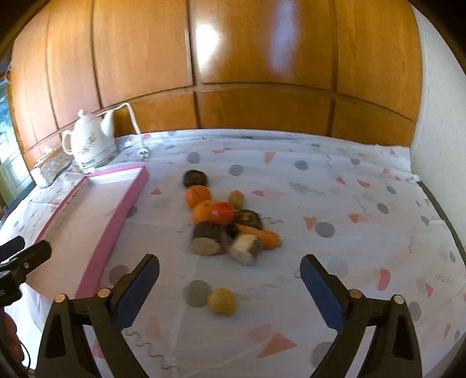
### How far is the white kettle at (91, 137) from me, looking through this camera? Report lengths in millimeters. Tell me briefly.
The depth of the white kettle at (91, 137) is 373 mm.

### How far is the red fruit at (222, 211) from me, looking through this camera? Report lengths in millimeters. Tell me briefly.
The depth of the red fruit at (222, 211) is 208 mm.

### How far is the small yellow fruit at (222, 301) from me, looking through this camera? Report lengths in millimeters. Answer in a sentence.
The depth of the small yellow fruit at (222, 301) is 145 mm.

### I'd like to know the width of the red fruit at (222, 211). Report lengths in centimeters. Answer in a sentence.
Side to side, the width of the red fruit at (222, 211) is about 2.7 cm.

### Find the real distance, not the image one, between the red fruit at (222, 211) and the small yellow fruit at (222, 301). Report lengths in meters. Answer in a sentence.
The estimated distance from the small yellow fruit at (222, 301) to the red fruit at (222, 211) is 0.101 m.

